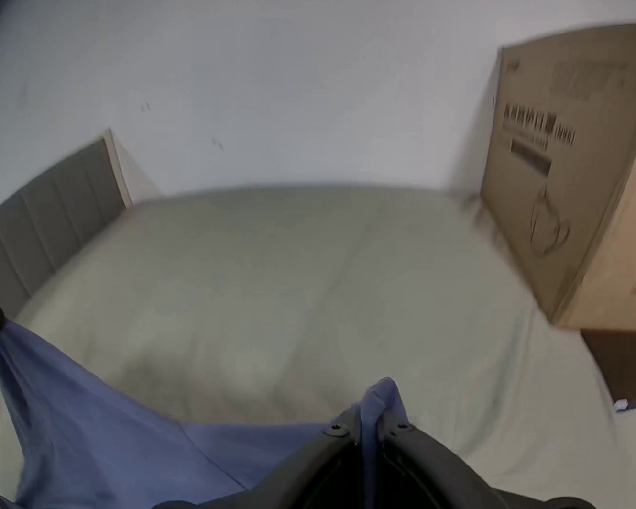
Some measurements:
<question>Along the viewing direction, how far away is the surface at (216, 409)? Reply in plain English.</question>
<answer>I'd estimate 30.4 centimetres.</answer>
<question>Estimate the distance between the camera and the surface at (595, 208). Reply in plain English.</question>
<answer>It's roughly 23.5 centimetres from the lens.</answer>
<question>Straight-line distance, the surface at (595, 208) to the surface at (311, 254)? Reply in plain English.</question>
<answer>Looks like 51.3 centimetres.</answer>
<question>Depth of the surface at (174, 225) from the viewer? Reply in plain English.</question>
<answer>I'd estimate 79.7 centimetres.</answer>
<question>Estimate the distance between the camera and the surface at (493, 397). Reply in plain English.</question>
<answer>Roughly 26.4 centimetres.</answer>
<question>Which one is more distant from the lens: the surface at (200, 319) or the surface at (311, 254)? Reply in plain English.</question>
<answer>The surface at (311, 254) is more distant.</answer>
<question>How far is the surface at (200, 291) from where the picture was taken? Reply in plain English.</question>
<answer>About 50.7 centimetres.</answer>
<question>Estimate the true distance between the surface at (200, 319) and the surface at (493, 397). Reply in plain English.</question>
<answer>I'd say 47.2 centimetres.</answer>
